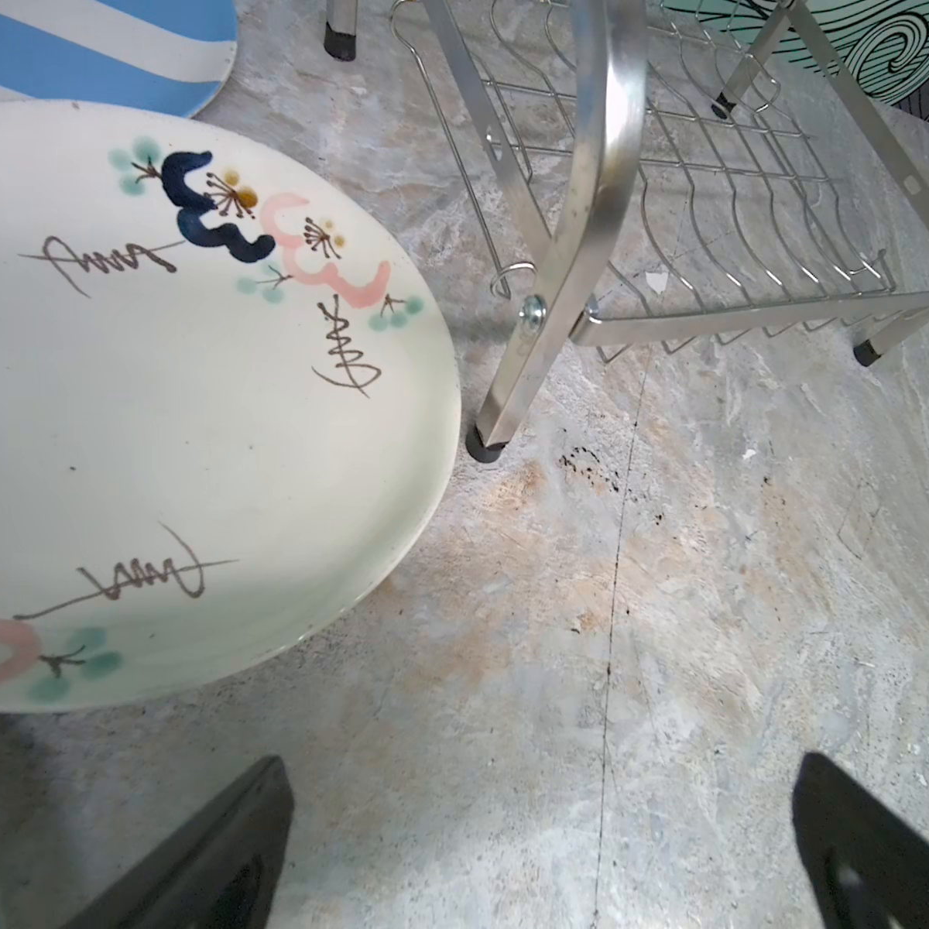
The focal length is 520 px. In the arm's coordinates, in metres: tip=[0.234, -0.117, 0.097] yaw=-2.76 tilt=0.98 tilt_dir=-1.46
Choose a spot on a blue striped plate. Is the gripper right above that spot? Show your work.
Blue striped plate: pixel (59, 66)
Spot straight below the gripper: (432, 769)
Error right in the picture ≈ -0.172 m
Error up in the picture ≈ 0.235 m
Picture right, in the arm's axes = (cos(yaw), sin(yaw)) = (cos(-2.76), sin(-2.76)) = (-0.928, -0.372)
Picture up, in the arm's axes = (-sin(yaw), cos(yaw)) = (0.372, -0.928)
Move = error right × picture right + error up × picture up = -0.172 × (-0.928, -0.372) + 0.235 × (0.372, -0.928) = (0.247, -0.154) m
Target = tip + move = (0.234, -0.117) + (0.247, -0.154) = (0.481, -0.271) m
Length of the move = √(0.247² + (-0.154)²) = 0.291 m
Lined up (within 0.02 m)? 0.291 ≥ 0.02, so no
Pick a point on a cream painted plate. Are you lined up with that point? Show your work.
Cream painted plate: pixel (137, 385)
Spot straight below the gripper: (432, 769)
Error right in the picture ≈ -0.110 m
Error up in the picture ≈ 0.108 m
Picture right, in the arm's axes = (cos(yaw), sin(yaw)) = (cos(-2.76), sin(-2.76)) = (-0.928, -0.372)
Picture up, in the arm's axes = (-sin(yaw), cos(yaw)) = (0.372, -0.928)
Move = error right × picture right + error up × picture up = -0.110 × (-0.928, -0.372) + 0.108 × (0.372, -0.928) = (0.142, -0.059) m
Target = tip + move = (0.234, -0.117) + (0.142, -0.059) = (0.376, -0.176) m
Length of the move = √(0.142² + (-0.059)²) = 0.154 m
Lined up (within 0.02 m)? 0.154 ≥ 0.02, so no
